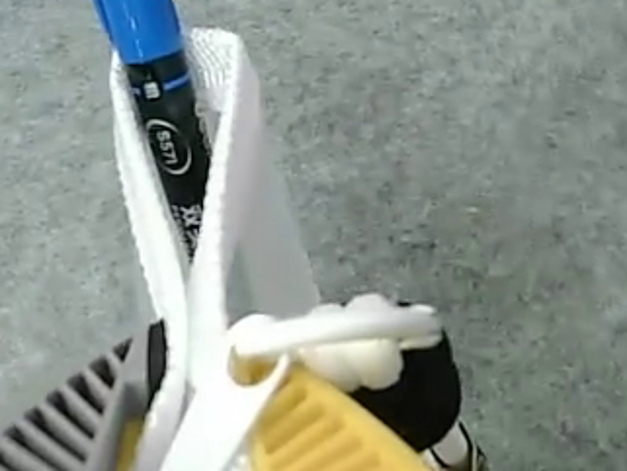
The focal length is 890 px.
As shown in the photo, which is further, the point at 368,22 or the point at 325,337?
the point at 368,22

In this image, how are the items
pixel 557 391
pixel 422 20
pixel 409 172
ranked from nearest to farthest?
1. pixel 557 391
2. pixel 409 172
3. pixel 422 20

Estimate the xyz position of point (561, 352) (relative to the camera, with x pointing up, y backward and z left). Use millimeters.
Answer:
(-43, -338, -90)

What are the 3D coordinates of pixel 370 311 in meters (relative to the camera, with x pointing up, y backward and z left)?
(-0.011, -0.127, -0.008)

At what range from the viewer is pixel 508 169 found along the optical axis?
0.375 meters

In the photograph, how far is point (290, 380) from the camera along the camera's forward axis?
12.0 cm

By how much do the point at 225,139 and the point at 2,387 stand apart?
23.7 cm

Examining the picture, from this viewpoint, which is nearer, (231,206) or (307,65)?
(231,206)

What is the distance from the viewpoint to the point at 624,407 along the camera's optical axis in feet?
1.079

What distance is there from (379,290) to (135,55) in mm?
228

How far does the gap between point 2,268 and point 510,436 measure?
0.684 feet

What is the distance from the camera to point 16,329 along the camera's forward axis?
346mm

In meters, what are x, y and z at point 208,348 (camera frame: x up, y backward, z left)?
(-0.016, -0.122, 0.015)

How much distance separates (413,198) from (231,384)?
0.260m

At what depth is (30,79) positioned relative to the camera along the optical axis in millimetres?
405

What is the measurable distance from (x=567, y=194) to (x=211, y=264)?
0.266 meters

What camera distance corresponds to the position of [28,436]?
0.333 feet

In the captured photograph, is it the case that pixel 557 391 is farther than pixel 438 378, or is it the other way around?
pixel 557 391

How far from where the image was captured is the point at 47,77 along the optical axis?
405 millimetres

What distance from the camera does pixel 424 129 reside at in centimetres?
38.5

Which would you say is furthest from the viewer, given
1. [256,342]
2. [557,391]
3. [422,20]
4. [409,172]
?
[422,20]

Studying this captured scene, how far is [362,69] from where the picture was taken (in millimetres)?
401

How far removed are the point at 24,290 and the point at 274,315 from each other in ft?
0.777
